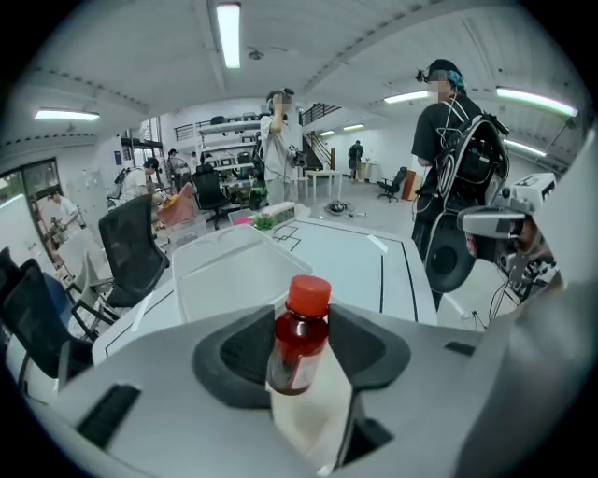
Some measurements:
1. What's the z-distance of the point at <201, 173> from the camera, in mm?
about 2136 millimetres
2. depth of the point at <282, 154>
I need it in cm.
about 118.4 centimetres
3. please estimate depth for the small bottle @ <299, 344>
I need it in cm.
about 8.0 centimetres
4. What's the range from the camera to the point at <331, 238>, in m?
about 0.461 metres
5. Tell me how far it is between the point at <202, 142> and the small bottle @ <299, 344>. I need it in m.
about 3.715 metres
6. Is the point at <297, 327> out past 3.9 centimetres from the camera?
yep
